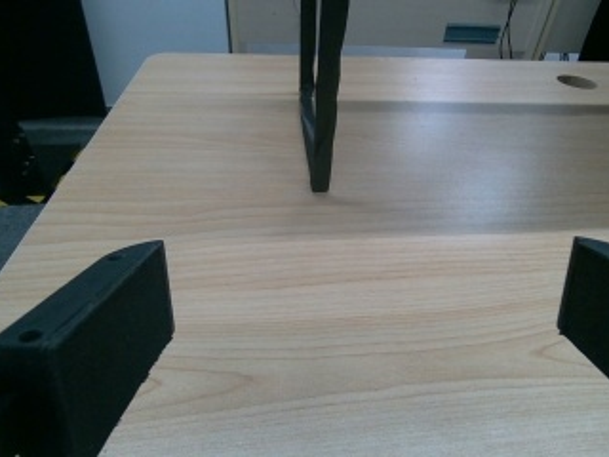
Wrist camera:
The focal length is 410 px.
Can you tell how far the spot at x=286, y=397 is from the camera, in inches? 6.2 inches.
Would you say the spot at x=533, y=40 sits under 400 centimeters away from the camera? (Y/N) Y.
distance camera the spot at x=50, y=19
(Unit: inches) Roughly 51.2 inches from the viewpoint.
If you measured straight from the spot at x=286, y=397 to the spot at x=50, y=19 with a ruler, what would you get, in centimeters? Close to 155.0 centimeters.
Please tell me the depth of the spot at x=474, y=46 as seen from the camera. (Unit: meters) I'd estimate 1.592 meters.
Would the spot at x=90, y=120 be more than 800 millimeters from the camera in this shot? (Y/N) Y.
